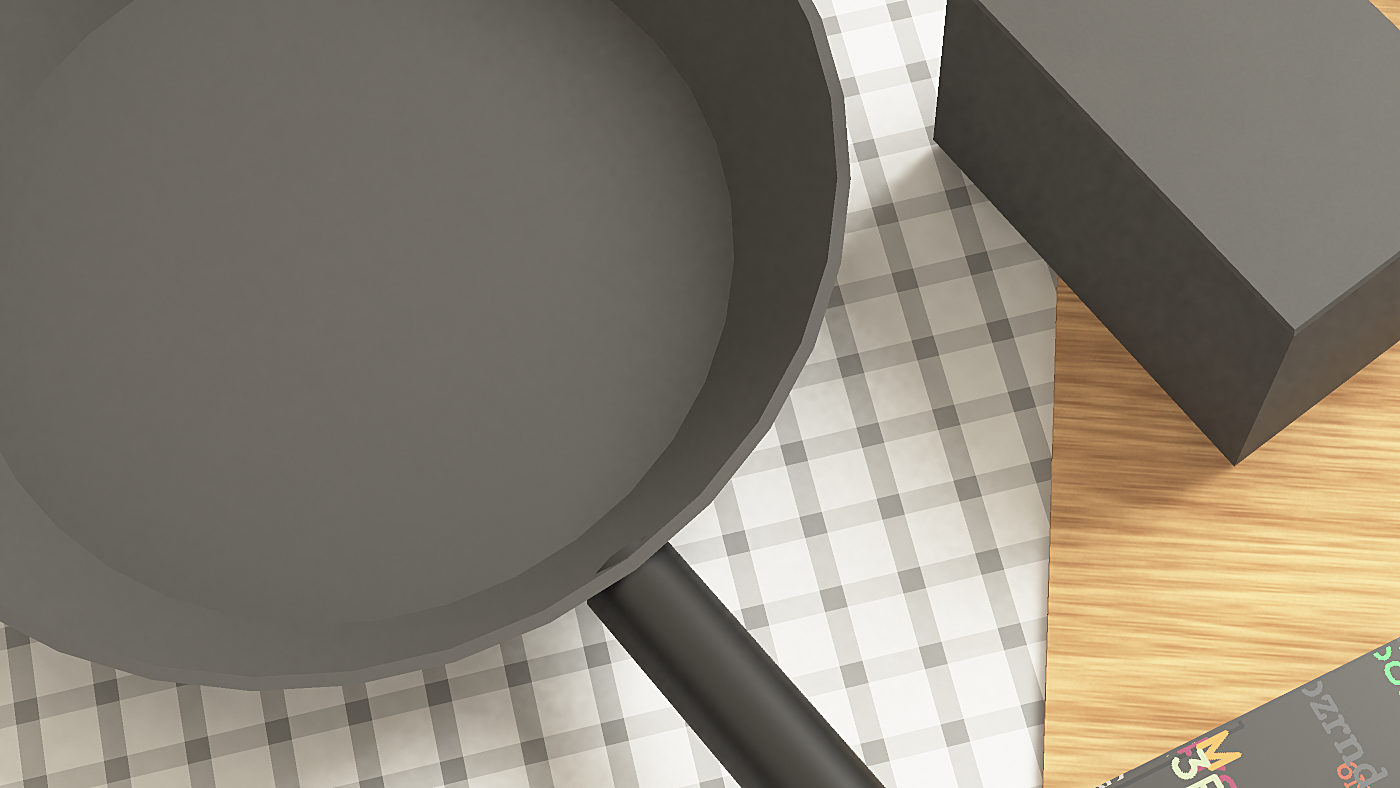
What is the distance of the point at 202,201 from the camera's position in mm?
570

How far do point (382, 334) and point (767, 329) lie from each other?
9.4 centimetres

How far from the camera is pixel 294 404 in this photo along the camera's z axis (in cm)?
54.8

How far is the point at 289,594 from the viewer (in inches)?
20.84

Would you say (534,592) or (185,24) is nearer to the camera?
(534,592)

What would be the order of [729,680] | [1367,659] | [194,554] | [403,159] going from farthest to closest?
1. [403,159]
2. [194,554]
3. [1367,659]
4. [729,680]

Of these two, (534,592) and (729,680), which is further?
(534,592)

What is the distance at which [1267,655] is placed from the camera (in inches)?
20.30

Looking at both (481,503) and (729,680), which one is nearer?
(729,680)

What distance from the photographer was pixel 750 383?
51.6 centimetres

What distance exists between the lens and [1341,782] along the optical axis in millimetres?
491

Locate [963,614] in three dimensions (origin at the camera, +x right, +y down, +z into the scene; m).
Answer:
(0.059, 0.049, 0.525)

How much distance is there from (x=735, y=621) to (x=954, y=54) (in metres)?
0.140

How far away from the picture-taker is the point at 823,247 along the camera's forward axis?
0.515m

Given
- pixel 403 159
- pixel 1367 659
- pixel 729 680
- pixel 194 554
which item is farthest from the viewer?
pixel 403 159

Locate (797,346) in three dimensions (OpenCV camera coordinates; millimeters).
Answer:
(21, -10, 504)

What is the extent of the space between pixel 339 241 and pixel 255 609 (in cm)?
9.3

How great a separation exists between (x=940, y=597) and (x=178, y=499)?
0.576ft

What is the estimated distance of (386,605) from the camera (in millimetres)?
527

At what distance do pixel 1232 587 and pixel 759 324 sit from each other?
0.395 ft

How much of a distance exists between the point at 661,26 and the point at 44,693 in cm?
21.6

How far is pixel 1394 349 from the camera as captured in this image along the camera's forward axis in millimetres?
543

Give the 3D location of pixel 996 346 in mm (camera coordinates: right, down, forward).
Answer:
(69, -11, 550)
